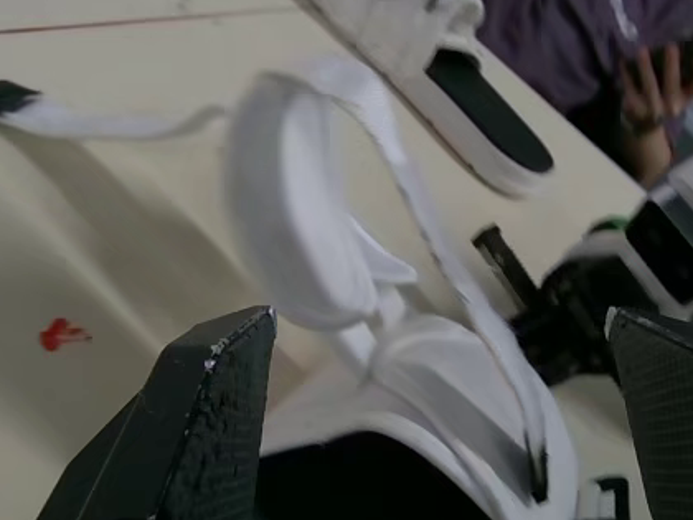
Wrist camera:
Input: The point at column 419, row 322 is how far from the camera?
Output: 21.2 cm.
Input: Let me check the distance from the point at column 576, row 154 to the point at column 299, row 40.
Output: 30.7 cm.
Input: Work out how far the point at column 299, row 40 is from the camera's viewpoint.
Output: 42.9 cm.
